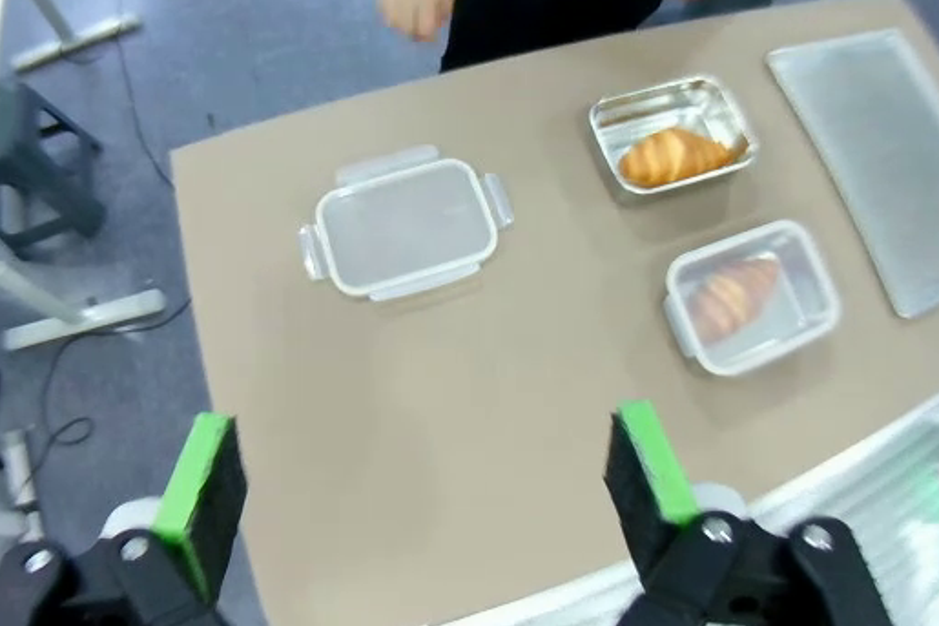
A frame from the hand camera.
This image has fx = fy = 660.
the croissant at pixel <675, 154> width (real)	58 millimetres
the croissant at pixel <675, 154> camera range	707 millimetres
